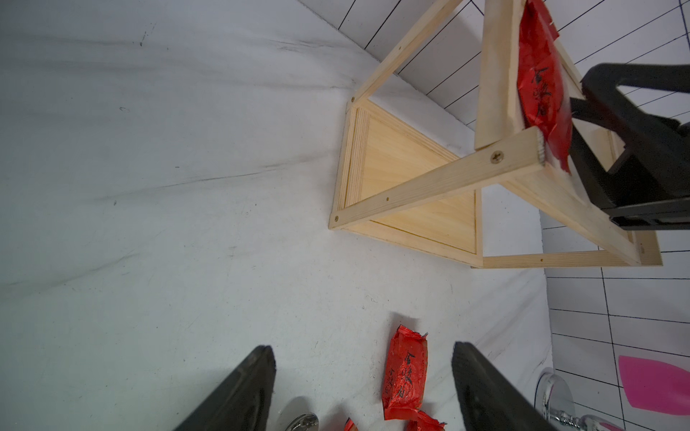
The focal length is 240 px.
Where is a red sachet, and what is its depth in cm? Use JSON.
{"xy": [406, 362], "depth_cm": 29.9}
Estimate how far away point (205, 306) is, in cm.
21.8
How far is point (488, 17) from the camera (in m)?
0.162
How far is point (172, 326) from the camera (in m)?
0.203
